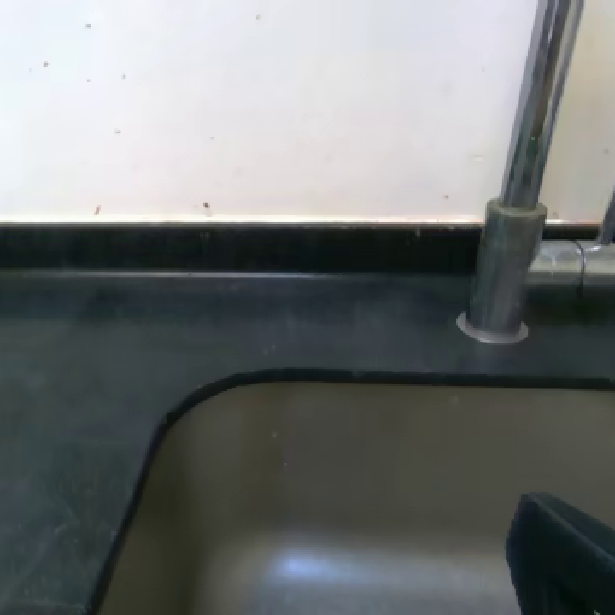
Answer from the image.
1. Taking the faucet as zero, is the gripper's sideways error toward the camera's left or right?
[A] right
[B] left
B
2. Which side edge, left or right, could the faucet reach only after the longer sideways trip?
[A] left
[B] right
A
